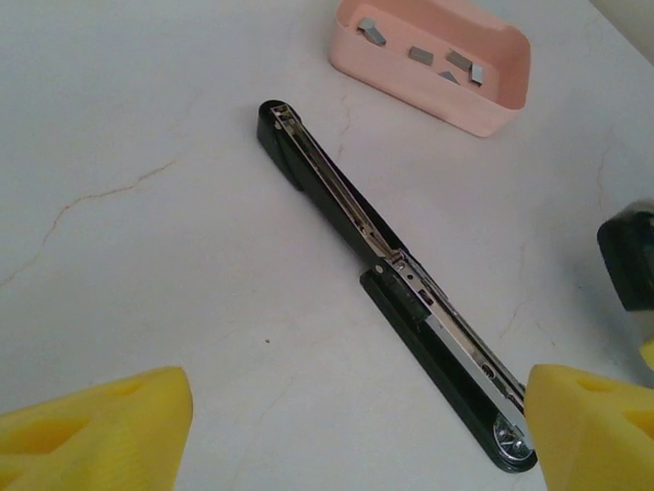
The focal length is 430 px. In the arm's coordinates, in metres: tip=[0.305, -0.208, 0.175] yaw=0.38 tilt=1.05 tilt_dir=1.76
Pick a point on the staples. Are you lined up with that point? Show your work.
Staples: at (422, 55)
Going straight down, the gripper lands at: (262, 453)
Gap right in the image ≈ 0.116 m
Gap up in the image ≈ 0.348 m
Image right, in the arm's axes = (cos(yaw), sin(yaw)) = (cos(0.38), sin(0.38)) = (0.929, 0.371)
Image up, in the arm's axes = (-sin(yaw), cos(yaw)) = (-0.371, 0.929)
Move = gap right · image right + gap up · image up = 0.116 · (0.929, 0.371) + 0.348 · (-0.371, 0.929) = (-0.021, 0.366) m
New position = tip + move = (0.305, -0.208) + (-0.021, 0.366) = (0.284, 0.158) m
Length of the move = √((-0.021)² + 0.366²) = 0.367 m
Lined up (within 0.02 m)? 0.367 ≥ 0.02, so no
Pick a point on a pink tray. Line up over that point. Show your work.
Pink tray: at (482, 113)
Going straight down, the gripper lands at: (262, 453)
Gap right in the image ≈ 0.153 m
Gap up in the image ≈ 0.257 m
Image right, in the arm's axes = (cos(yaw), sin(yaw)) = (cos(0.38), sin(0.38)) = (0.929, 0.371)
Image up, in the arm's axes = (-sin(yaw), cos(yaw)) = (-0.371, 0.929)
Move = gap right · image right + gap up · image up = 0.153 · (0.929, 0.371) + 0.257 · (-0.371, 0.929) = (0.047, 0.296) m
New position = tip + move = (0.305, -0.208) + (0.047, 0.296) = (0.352, 0.088) m
Length of the move = √(0.047² + 0.296²) = 0.300 m
Lined up to begin with (within 0.02 m)? 0.300 ≥ 0.02, so no
